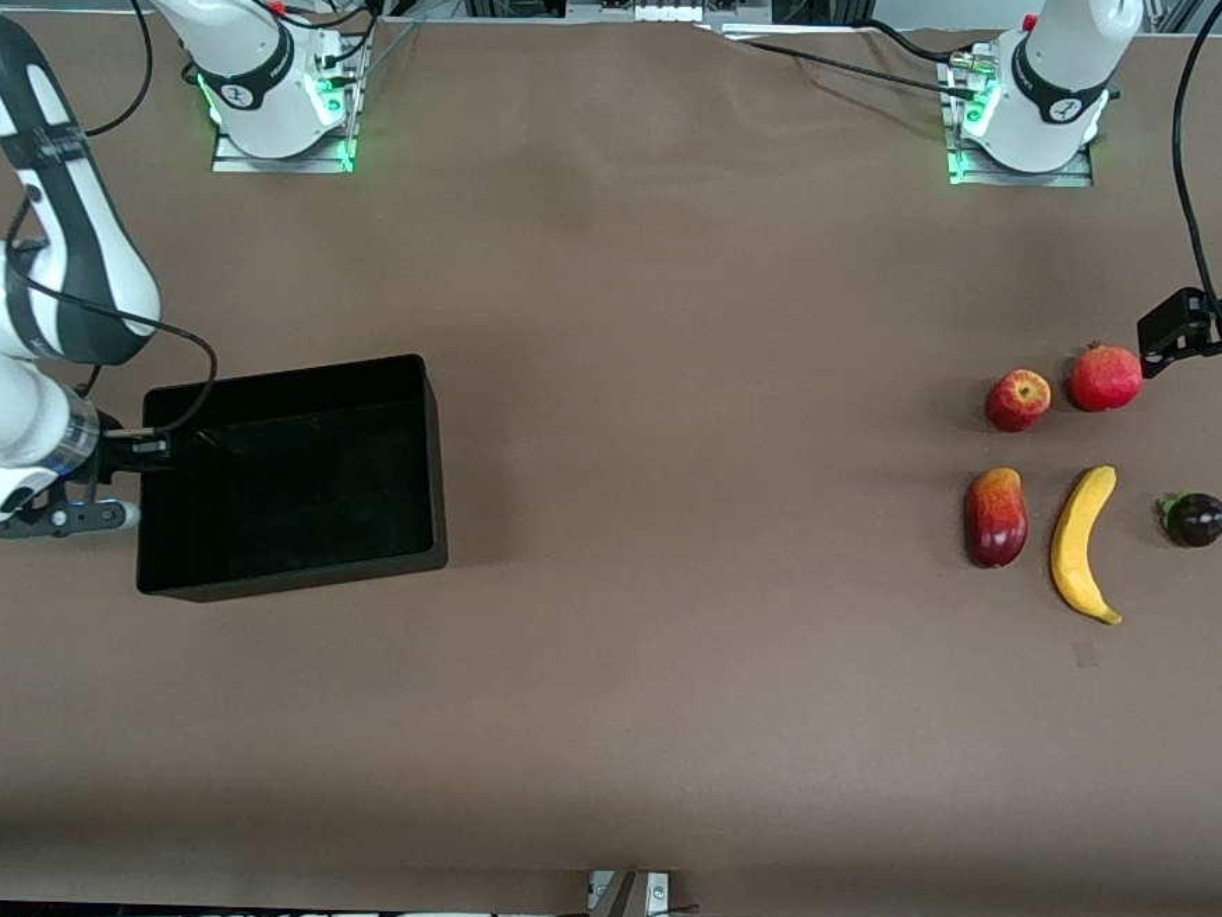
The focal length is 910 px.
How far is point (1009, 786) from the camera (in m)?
0.998
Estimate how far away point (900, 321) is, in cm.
118.5
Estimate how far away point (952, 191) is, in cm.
124.6
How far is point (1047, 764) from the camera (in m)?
1.009
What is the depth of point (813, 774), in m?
1.002
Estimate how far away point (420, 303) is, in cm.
119.2
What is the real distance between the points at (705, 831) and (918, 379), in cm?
60.8
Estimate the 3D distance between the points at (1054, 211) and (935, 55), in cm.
29.3
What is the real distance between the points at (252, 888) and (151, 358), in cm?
66.0
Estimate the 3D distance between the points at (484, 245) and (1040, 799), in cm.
95.6
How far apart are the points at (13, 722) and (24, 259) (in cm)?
58.6
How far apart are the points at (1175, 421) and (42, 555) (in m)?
1.391
